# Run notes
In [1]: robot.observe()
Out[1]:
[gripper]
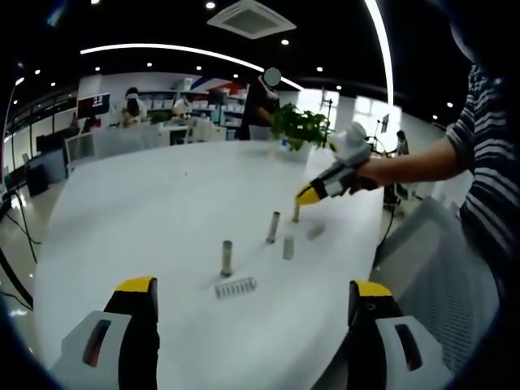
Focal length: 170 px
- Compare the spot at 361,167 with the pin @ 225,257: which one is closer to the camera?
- the pin @ 225,257
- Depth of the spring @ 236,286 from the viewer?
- 20 centimeters
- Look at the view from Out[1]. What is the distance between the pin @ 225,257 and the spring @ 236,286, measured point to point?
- 4 centimeters
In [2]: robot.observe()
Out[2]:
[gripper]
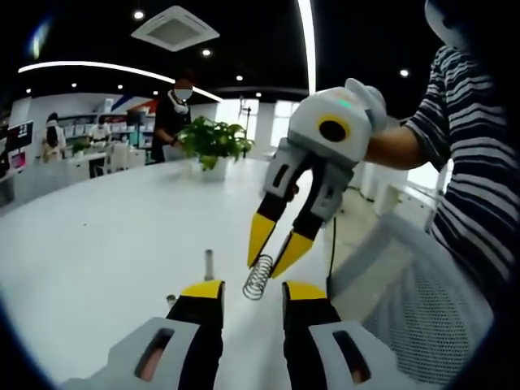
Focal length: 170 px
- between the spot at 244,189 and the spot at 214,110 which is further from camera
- the spot at 214,110
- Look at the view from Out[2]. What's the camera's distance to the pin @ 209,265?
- 24 centimeters
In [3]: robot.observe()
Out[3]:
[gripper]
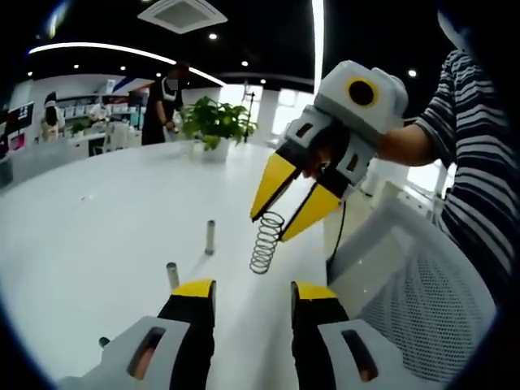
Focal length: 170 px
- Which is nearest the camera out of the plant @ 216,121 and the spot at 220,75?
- the plant @ 216,121
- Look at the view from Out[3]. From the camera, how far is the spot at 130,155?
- 74 centimeters
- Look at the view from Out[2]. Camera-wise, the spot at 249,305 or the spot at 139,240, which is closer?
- the spot at 249,305
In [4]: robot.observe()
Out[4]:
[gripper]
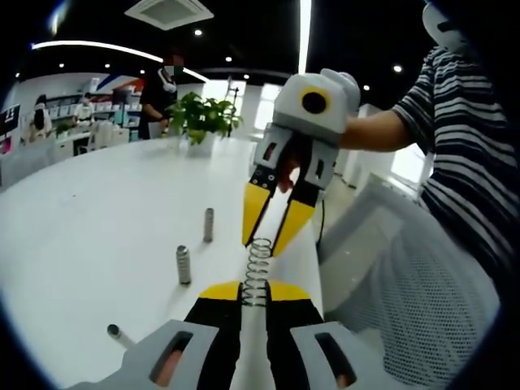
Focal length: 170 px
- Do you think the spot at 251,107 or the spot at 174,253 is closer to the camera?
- the spot at 174,253
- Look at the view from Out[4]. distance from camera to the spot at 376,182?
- 26 centimeters
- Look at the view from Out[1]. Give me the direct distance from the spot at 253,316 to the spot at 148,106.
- 516 centimeters
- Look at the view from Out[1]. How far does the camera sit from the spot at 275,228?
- 29 centimeters
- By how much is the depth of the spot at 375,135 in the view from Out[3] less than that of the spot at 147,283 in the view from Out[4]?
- 4 centimeters
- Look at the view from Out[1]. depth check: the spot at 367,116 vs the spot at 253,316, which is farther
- the spot at 367,116
